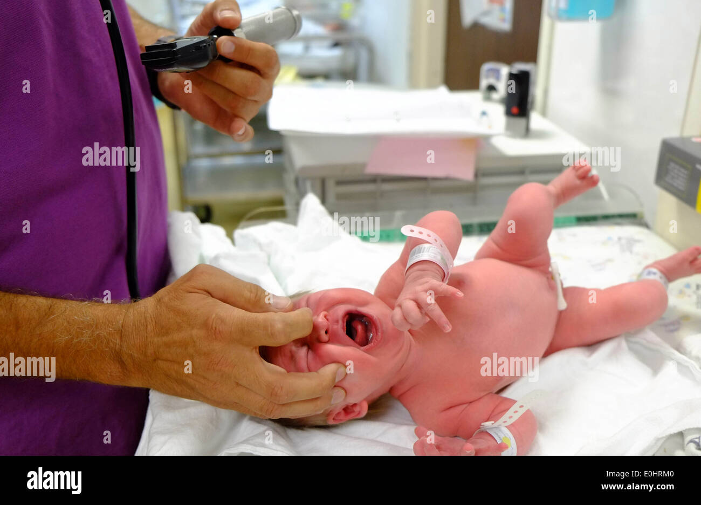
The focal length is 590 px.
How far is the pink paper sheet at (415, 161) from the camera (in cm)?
133.5
